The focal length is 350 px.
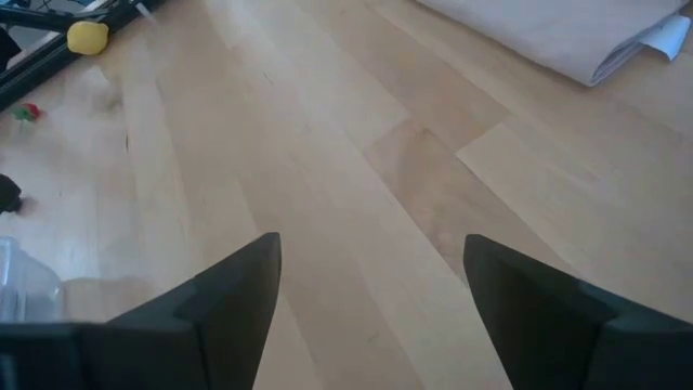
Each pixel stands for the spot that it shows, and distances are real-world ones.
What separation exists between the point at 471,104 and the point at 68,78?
0.598 metres

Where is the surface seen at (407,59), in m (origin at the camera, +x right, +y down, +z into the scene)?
(0.053, -0.113, 0.292)

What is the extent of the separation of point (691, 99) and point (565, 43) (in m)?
0.074

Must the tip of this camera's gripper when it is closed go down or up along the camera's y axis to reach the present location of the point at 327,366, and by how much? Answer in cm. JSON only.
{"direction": "down", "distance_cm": 7.6}

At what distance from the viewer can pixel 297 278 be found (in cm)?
22.6

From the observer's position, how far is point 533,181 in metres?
0.204

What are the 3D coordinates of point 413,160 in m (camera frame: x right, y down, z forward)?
(0.047, -0.024, 0.240)

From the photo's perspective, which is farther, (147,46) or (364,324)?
(147,46)

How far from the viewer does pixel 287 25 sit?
0.385m

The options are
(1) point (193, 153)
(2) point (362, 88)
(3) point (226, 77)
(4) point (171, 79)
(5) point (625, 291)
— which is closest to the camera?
(5) point (625, 291)

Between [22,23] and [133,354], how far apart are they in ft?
2.300

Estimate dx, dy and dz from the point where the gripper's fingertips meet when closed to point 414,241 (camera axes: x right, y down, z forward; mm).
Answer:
(31, 9, 102)

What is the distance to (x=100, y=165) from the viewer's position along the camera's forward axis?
0.379 metres

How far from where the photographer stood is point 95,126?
42.6cm

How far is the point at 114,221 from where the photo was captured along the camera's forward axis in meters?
0.323

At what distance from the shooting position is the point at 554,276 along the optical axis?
7.7 centimetres

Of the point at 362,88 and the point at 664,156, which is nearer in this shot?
the point at 664,156

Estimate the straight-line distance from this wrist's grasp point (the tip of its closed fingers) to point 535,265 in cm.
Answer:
4.4

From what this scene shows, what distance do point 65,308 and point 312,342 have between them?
0.750 feet

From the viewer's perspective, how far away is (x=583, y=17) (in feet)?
0.770

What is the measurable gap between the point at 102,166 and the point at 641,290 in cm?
46.0

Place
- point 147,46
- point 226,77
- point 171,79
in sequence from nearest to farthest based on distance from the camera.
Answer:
point 226,77 → point 171,79 → point 147,46

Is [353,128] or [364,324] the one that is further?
[353,128]

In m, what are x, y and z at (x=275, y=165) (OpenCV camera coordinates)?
(-0.056, -0.024, 0.284)

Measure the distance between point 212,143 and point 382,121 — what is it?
0.537 feet

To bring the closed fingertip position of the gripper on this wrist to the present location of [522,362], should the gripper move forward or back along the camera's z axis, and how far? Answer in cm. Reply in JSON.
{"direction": "back", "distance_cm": 2.9}

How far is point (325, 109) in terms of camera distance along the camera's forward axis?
0.296 m
